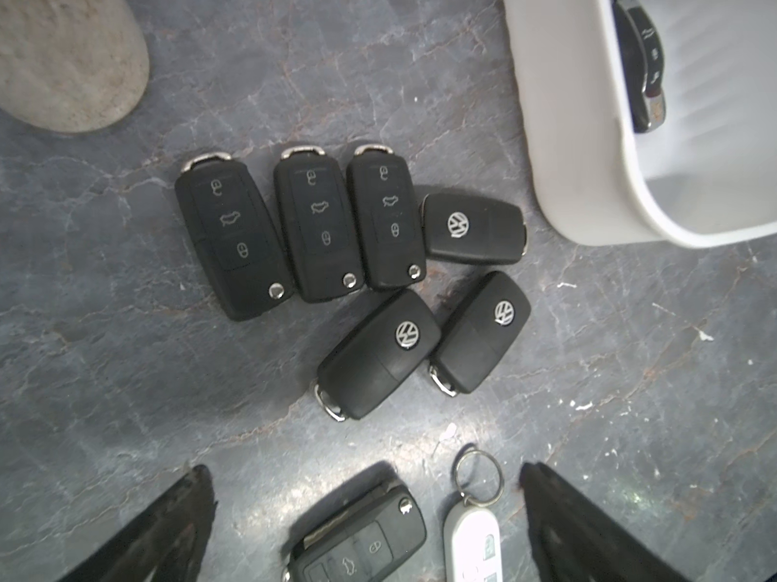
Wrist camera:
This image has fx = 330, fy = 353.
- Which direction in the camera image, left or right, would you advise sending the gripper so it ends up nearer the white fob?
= right
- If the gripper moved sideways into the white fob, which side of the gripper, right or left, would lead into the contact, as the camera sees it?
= right
